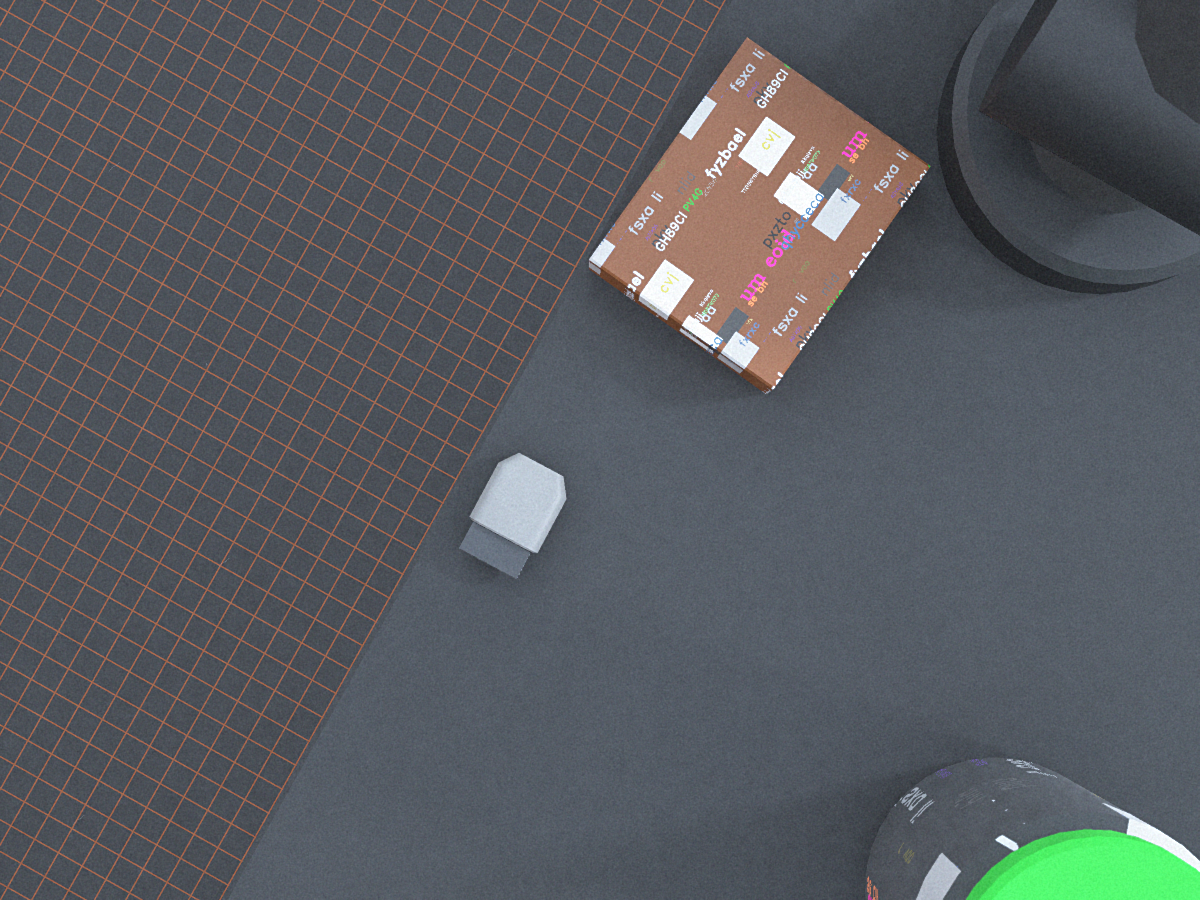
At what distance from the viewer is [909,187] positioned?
2.007 ft

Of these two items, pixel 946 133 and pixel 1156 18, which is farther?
pixel 946 133

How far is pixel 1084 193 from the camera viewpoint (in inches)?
23.24

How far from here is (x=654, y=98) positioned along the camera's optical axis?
141.4cm

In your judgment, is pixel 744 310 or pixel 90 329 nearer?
pixel 744 310

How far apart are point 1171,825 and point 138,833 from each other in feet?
3.085

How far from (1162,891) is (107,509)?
1.045 meters

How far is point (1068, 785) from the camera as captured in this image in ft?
1.873

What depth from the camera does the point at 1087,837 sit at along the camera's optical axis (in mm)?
493

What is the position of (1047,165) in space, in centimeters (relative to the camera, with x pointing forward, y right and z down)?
(59.5, 13.9, -8.8)

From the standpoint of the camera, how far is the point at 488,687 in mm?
632

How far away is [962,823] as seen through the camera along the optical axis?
0.547 metres

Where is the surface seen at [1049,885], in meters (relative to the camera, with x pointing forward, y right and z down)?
(0.490, 0.115, 0.112)

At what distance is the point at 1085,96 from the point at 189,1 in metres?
1.033

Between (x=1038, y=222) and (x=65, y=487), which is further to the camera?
(x=65, y=487)

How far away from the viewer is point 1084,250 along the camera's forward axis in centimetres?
60.2

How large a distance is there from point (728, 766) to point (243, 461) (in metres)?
0.836
